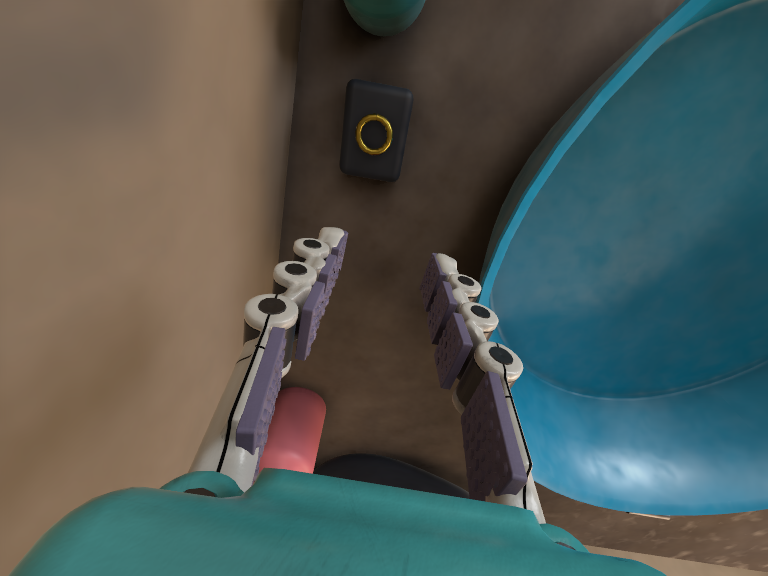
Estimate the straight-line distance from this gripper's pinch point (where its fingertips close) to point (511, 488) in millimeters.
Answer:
99

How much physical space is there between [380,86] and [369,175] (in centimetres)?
9.2

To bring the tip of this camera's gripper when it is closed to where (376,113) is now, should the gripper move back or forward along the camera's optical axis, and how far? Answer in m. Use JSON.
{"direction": "forward", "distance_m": 0.196}

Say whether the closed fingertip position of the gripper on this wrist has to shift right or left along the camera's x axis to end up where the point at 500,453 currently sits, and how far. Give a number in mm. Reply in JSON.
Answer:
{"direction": "right", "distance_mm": 26}

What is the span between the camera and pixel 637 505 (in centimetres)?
48.6

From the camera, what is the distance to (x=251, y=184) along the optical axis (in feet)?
1.006

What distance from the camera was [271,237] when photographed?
41.7 cm

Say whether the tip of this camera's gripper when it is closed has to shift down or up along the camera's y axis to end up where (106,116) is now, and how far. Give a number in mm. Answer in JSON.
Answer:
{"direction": "up", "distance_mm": 67}

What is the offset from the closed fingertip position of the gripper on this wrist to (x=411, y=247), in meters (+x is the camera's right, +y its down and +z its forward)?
(0.041, -0.056, 0.319)

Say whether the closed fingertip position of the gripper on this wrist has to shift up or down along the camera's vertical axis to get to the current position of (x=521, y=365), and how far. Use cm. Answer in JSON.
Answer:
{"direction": "down", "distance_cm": 2.9}

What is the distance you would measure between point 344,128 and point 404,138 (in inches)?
2.71

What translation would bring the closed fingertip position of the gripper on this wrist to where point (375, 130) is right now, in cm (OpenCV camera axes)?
(-1.0, -17.2, 20.4)

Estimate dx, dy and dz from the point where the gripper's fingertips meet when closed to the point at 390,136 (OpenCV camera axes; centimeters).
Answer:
(0.7, -16.5, 20.2)

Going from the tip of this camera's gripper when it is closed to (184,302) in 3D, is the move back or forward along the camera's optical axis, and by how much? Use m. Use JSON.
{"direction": "forward", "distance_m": 0.081}

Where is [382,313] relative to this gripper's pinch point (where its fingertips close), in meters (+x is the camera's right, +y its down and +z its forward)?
(-0.003, 0.048, 0.379)

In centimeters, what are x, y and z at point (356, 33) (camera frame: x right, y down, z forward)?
(-3.0, -27.9, 34.6)

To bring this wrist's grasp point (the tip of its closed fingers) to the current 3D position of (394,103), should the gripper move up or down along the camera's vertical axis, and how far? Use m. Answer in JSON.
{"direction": "up", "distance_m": 0.195}

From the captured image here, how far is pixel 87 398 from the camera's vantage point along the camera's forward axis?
0.517 feet

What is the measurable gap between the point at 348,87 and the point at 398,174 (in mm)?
105

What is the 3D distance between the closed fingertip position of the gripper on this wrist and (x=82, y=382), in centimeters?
15.4
